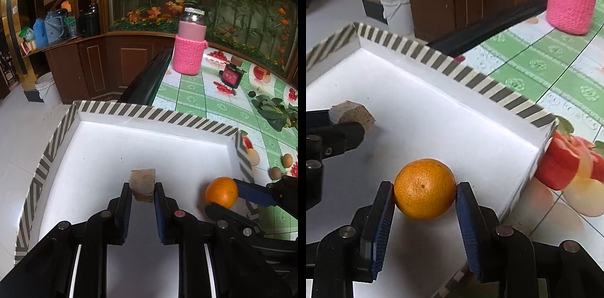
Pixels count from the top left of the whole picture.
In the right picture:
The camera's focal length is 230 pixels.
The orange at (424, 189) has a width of 3 cm.
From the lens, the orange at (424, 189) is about 11 cm away.
